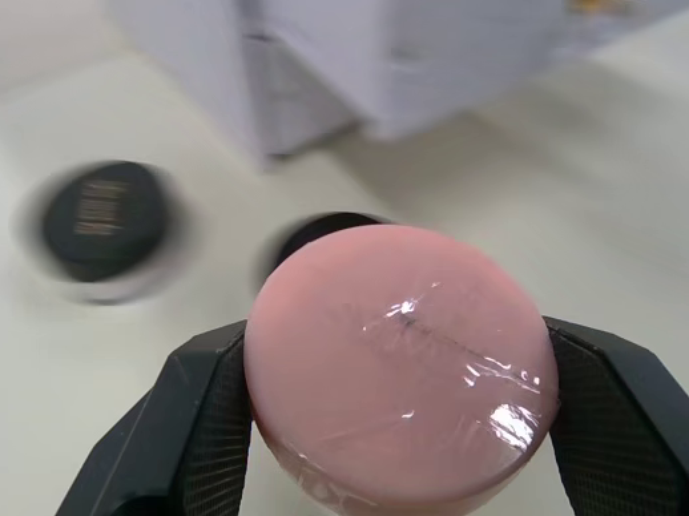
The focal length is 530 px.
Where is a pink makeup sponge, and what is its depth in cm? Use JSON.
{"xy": [399, 362], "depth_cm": 8.1}
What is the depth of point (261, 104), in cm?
21.1
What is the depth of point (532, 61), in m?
0.160
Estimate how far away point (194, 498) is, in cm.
6.1
